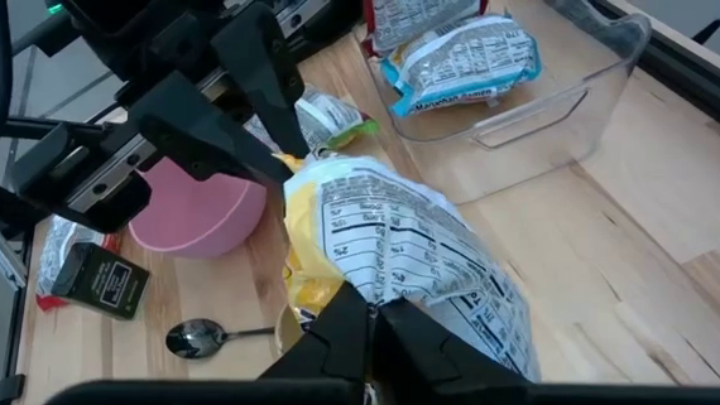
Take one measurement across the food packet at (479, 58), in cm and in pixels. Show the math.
Actual size ~ 13.6 cm
Opposite edges: (390, 81), (536, 45)
Size in the image = sqrt((536 - 390)**2 + (81 - 45)**2) = 150 px
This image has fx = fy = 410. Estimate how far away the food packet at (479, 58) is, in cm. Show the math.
Depth = focal length * actual size / size in the image = 410 * 13.6 / 150 = 37.2 cm
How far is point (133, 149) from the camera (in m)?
0.186
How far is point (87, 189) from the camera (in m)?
0.183
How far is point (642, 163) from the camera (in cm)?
31.8
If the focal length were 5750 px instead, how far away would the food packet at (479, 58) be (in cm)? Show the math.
Depth = focal length * actual size / size in the image = 5750 * 13.6 / 150 = 521.3 cm
